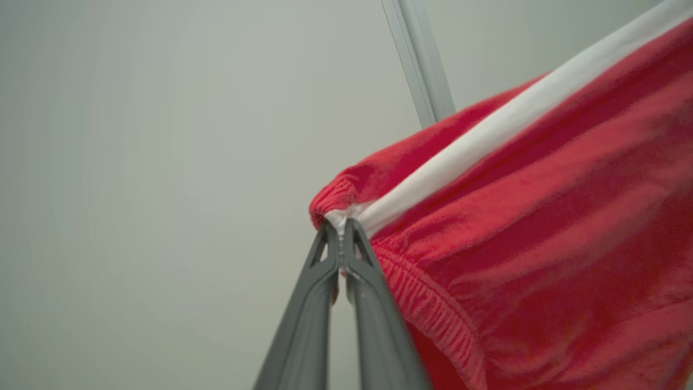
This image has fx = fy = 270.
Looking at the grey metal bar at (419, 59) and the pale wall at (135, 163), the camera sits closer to the pale wall.
